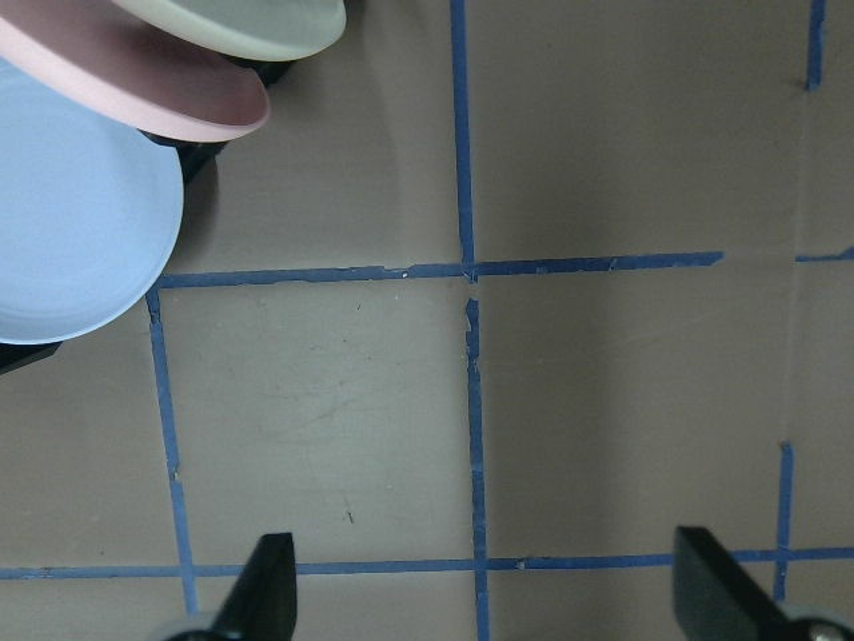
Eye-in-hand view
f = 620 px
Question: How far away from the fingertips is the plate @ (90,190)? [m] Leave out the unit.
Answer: 0.398

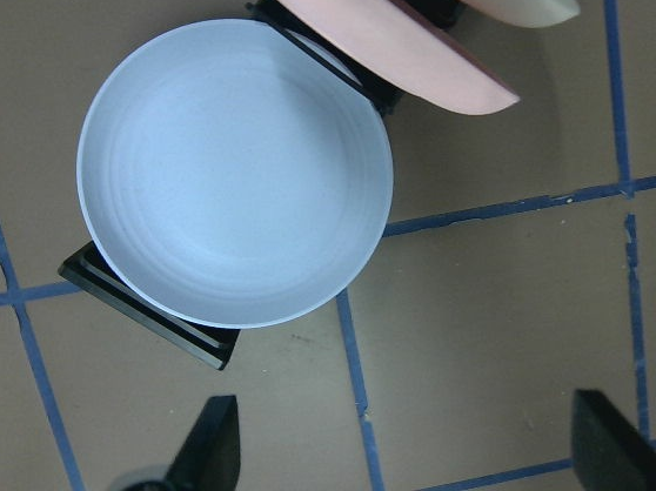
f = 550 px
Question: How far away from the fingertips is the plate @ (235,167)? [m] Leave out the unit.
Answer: 0.263

